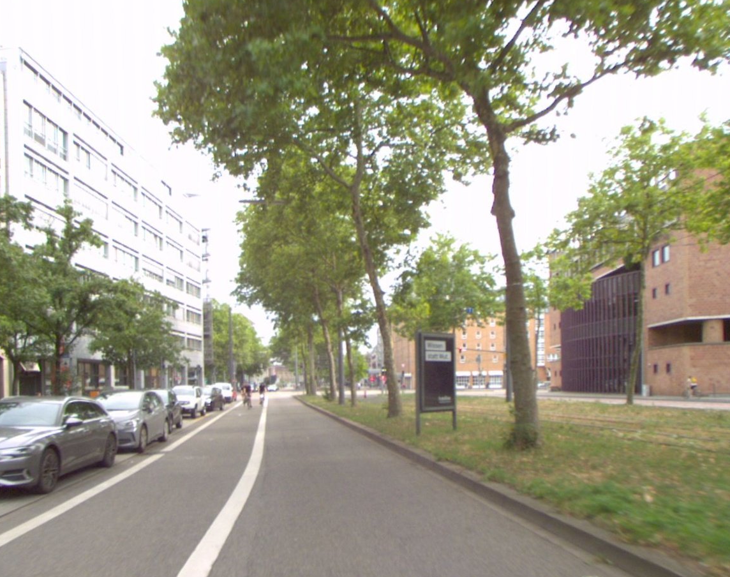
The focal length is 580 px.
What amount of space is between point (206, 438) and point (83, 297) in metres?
7.76

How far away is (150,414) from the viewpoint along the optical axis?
1417cm

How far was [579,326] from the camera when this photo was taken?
65.6 metres

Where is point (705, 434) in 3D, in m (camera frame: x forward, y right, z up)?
(15.44, 8.55, -3.80)

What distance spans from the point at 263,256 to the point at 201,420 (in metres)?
9.38

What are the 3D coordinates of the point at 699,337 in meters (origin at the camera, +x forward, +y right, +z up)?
(54.04, 28.48, -4.73)

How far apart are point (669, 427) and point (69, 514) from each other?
1705 cm

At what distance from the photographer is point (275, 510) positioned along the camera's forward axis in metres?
7.20

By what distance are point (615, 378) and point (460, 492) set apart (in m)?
56.5

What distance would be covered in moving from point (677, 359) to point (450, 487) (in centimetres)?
4785

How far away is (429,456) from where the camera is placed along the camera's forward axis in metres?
10.8

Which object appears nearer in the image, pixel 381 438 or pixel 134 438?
pixel 134 438

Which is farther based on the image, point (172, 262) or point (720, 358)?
point (172, 262)

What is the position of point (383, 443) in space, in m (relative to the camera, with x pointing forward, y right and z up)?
(13.91, 0.36, -3.80)

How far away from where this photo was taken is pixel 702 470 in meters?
9.03

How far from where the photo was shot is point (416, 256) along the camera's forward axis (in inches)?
824

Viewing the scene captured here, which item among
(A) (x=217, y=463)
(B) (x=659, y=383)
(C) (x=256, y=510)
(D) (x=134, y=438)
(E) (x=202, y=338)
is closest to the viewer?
(C) (x=256, y=510)

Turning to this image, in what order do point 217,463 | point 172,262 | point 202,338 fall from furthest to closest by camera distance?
point 202,338
point 172,262
point 217,463

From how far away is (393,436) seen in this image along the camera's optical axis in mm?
14877

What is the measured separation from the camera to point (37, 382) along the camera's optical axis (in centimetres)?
4010

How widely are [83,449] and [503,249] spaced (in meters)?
8.15

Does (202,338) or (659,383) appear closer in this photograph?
(659,383)

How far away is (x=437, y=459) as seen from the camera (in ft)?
33.5
